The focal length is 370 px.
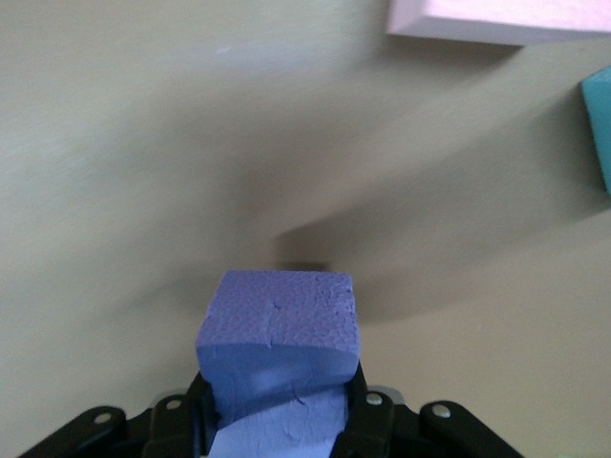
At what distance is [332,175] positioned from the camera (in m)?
0.180

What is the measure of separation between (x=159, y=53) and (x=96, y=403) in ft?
0.751

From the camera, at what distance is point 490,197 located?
7.24 inches

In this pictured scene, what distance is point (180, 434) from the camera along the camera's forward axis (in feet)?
0.308

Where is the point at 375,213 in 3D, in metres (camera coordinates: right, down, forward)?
(0.035, -0.009, 0.188)

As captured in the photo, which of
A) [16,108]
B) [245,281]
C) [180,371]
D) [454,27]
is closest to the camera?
[454,27]

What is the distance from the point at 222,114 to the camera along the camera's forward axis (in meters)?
0.169

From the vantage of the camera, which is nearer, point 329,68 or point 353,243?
point 329,68

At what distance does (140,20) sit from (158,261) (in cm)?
11.7

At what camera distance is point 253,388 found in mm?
125

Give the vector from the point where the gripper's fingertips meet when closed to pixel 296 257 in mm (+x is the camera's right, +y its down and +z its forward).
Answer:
(5, -45, 36)

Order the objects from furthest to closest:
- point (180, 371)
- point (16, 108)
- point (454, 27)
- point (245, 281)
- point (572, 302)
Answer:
point (180, 371) > point (572, 302) > point (16, 108) > point (245, 281) > point (454, 27)

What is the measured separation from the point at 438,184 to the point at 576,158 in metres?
0.065

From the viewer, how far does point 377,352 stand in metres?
0.227

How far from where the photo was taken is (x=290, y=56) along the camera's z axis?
6.25 inches

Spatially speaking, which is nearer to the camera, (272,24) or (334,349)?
(334,349)

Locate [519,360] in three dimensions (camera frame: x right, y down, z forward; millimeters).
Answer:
(132, 81, 228)

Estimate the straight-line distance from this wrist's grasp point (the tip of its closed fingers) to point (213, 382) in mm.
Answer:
42

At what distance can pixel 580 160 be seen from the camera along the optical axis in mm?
175

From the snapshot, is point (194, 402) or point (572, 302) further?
point (572, 302)

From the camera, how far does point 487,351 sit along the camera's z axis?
0.225 metres

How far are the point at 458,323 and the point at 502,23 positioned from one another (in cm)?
16.5

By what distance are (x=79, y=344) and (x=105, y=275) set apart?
59mm

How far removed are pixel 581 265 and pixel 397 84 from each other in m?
0.143

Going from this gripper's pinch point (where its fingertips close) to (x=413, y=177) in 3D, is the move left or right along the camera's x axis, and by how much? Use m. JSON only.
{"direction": "right", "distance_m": 0.063}

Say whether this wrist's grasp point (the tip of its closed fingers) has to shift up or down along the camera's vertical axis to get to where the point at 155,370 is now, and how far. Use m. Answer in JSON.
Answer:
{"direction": "down", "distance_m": 0.031}

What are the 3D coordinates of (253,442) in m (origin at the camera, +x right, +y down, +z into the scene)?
(-0.020, 0.077, 0.133)
